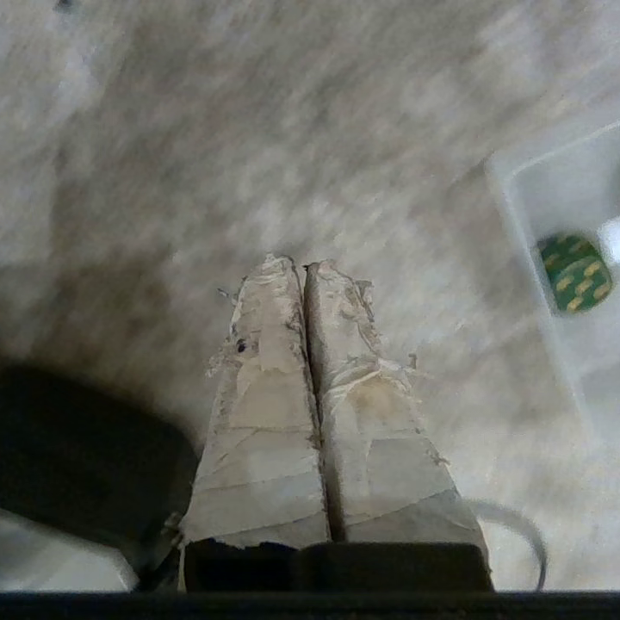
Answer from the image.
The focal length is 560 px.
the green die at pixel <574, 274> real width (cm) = 4
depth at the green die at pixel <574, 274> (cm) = 43
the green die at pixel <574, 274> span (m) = 0.06
